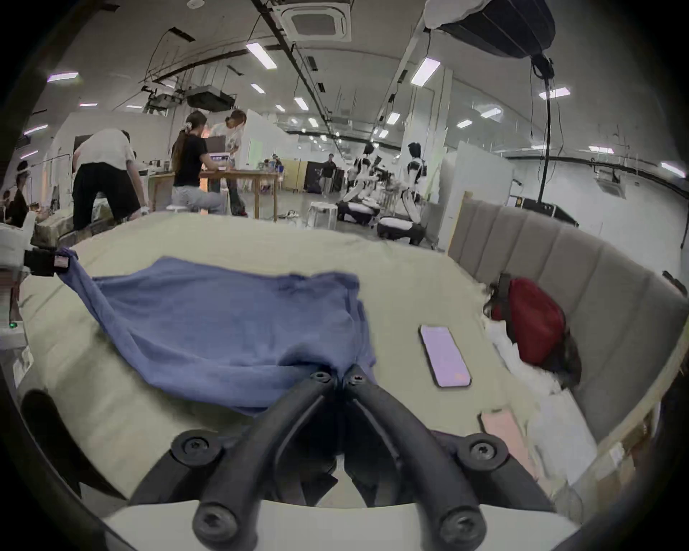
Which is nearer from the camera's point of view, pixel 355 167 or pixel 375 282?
pixel 375 282

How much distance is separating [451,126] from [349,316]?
27.108 ft

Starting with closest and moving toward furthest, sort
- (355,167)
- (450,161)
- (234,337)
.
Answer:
(234,337) < (450,161) < (355,167)

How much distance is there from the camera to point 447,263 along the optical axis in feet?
2.894

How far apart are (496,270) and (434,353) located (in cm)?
50.9

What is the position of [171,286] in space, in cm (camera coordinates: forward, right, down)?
(36.6, -40.5, 2.5)

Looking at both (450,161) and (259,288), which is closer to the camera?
(259,288)

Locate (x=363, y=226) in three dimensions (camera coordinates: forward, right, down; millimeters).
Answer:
(3580, 339, -894)

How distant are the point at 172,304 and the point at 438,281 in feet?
2.550

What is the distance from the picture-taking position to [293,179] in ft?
22.676

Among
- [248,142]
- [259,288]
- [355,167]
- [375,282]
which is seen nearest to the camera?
[259,288]

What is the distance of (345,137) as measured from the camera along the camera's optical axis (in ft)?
21.702

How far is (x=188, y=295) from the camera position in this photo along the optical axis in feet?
1.171

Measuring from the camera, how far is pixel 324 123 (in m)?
6.513

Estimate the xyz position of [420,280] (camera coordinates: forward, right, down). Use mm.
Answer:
(658, 255, 16)

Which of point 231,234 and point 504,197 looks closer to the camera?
point 231,234

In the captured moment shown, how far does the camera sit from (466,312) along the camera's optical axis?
502 millimetres

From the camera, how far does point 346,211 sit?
11.555 ft

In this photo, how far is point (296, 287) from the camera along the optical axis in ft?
1.517

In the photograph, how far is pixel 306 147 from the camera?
268.08 inches

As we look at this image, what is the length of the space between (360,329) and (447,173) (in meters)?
3.301

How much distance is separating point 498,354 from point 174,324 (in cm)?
66.7

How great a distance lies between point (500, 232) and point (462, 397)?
64.6 cm
